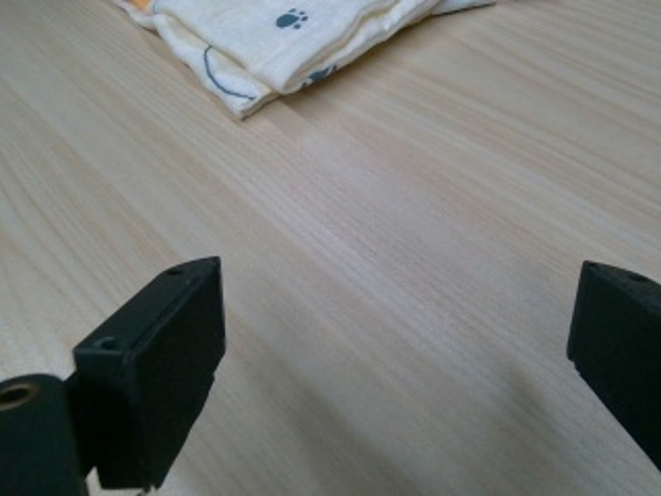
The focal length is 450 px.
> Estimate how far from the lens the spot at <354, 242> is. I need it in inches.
approximately 5.5 in
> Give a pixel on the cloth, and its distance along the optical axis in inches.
<288, 40>, 6.8 in
